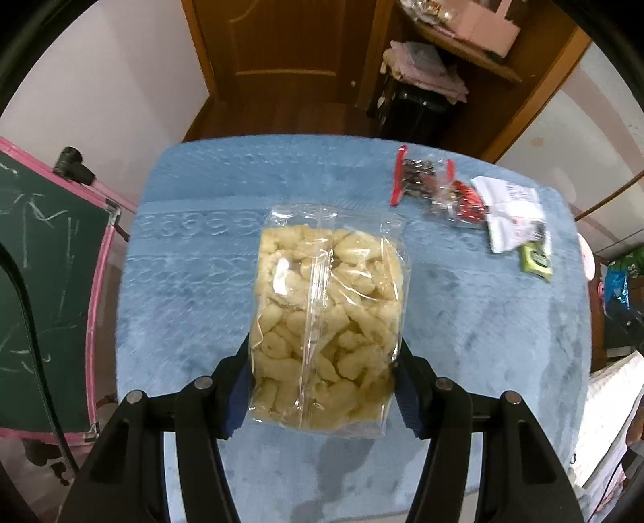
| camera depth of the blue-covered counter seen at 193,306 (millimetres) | 175 |
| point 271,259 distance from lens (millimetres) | 97 |
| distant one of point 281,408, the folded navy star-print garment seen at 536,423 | not visible |
